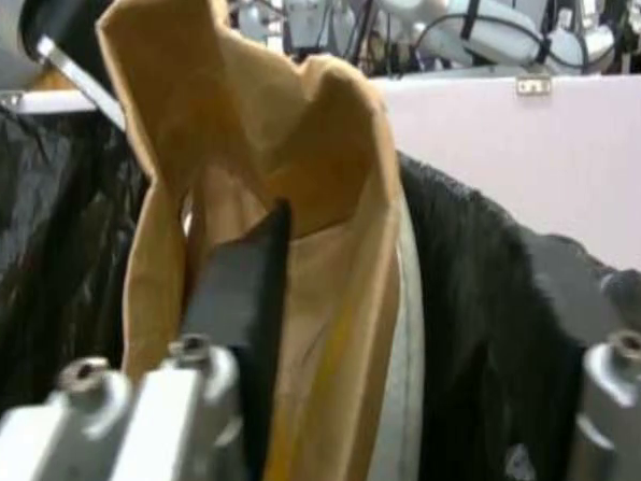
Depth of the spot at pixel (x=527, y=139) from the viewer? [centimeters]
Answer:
68.0 cm
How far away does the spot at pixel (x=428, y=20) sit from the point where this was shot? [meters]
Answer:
1.026 m
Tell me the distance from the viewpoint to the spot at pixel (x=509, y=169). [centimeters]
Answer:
68.8 cm
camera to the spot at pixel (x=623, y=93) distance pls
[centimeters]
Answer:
65.4 cm
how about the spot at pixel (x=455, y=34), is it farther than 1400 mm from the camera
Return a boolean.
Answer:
false
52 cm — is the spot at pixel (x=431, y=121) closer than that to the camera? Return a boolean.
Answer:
false
